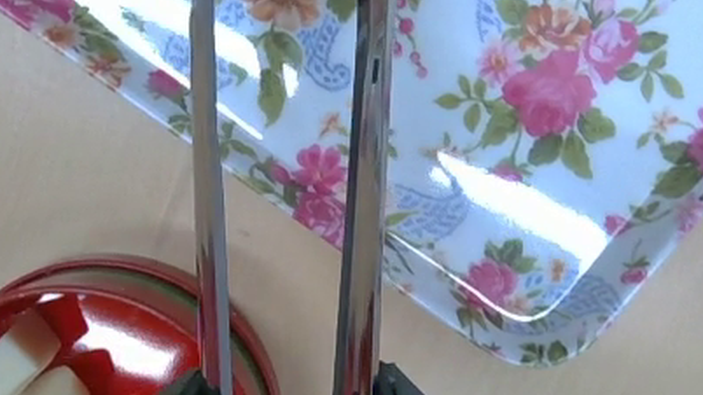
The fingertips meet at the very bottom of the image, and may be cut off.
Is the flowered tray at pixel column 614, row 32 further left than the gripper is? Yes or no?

no

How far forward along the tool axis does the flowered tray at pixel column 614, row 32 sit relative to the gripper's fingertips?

10.4 cm

